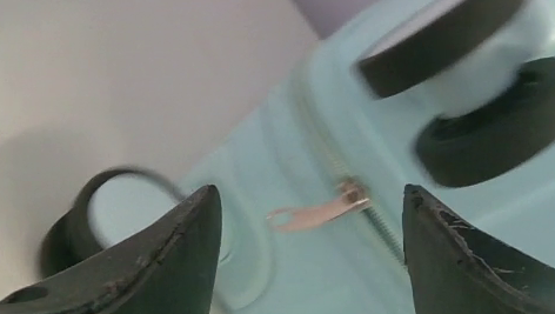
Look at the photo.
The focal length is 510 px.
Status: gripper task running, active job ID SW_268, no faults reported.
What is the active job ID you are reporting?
SW_268
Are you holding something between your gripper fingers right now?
No, nothing is held.
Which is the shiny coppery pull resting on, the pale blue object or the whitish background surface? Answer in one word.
Blue
Need depth of the black double wheel at column 503, row 117 from the camera. Answer in millimetres. Leave out the unit.
140
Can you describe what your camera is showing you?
A pale blue object, which looks like a small suitcase, lies at an angle with round black-rimmed parts at its corners and a coppery pull along a seam. Behind it is a plain whitish-grey surface. Your two dark gripper fingers reach in from the bottom edge, and much of the view is blurry.
